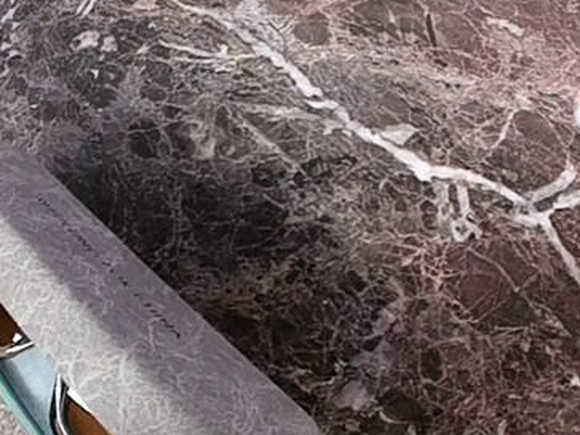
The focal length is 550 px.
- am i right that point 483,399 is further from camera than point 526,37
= no
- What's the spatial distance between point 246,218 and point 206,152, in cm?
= 3.3
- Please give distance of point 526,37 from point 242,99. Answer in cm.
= 12.0
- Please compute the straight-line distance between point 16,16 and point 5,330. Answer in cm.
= 18.1
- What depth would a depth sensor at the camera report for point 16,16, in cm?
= 26.4
